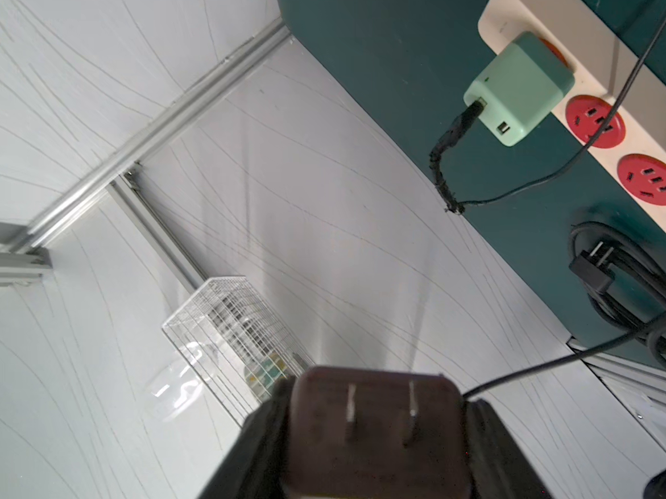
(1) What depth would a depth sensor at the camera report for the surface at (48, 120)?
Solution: 535 mm
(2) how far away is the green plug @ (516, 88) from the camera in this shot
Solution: 194 mm
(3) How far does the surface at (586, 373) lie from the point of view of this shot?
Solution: 619 mm
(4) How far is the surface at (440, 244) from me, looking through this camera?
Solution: 652 mm
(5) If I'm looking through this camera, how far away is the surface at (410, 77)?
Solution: 417 mm
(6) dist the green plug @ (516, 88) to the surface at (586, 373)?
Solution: 597 mm
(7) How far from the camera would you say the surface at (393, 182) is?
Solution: 662 mm
